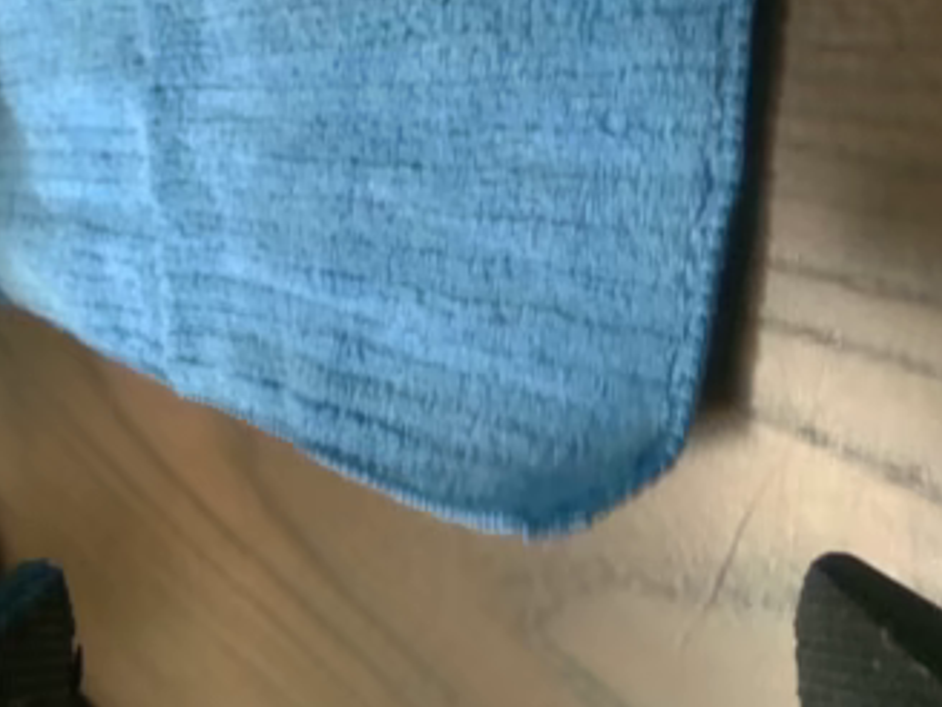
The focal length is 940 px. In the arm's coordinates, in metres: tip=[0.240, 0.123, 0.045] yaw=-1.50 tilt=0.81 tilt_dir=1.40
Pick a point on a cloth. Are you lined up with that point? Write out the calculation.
Cloth: pixel (357, 1)
Where the gripper would land if lowered straight down: (714, 460)
Error right in the picture ≈ -0.076 m
Error up in the picture ≈ 0.066 m
Picture right, in the arm's axes = (cos(yaw), sin(yaw)) = (cos(-1.50), sin(-1.50)) = (0.071, -0.997)
Picture up, in the arm's axes = (-sin(yaw), cos(yaw)) = (0.997, 0.071)
Move = error right × picture right + error up × picture up = -0.076 × (0.071, -0.997) + 0.066 × (0.997, 0.071) = (0.060, 0.080) m
Target = tip + move = (0.240, 0.123) + (0.060, 0.080) = (0.300, 0.203) m
Length of the move = √(0.060² + 0.080²) = 0.100 m
Lined up (within 0.02 m)? 0.100 ≥ 0.02, so no
